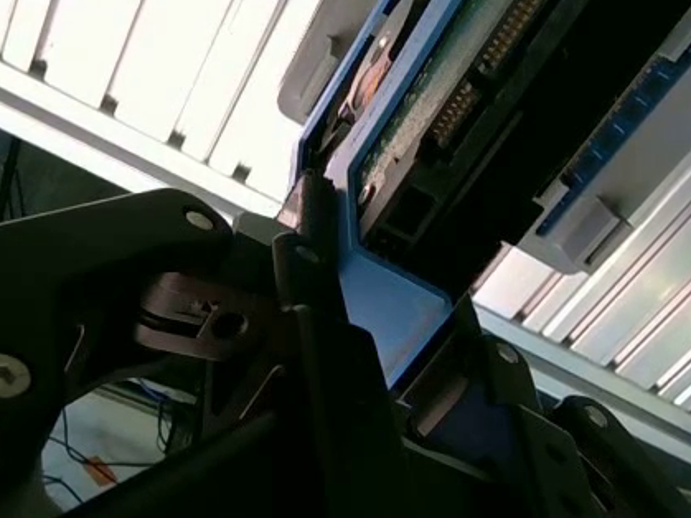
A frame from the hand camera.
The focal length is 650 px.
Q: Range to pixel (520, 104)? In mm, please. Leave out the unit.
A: 120
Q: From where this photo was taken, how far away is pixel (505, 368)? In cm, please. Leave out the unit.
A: 11.9
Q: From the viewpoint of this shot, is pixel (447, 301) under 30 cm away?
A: Yes.
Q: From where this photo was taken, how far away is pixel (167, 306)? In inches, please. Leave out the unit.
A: 4.1
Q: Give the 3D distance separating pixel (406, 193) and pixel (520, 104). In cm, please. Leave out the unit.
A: 2.6
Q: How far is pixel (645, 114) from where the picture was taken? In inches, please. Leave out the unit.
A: 12.9
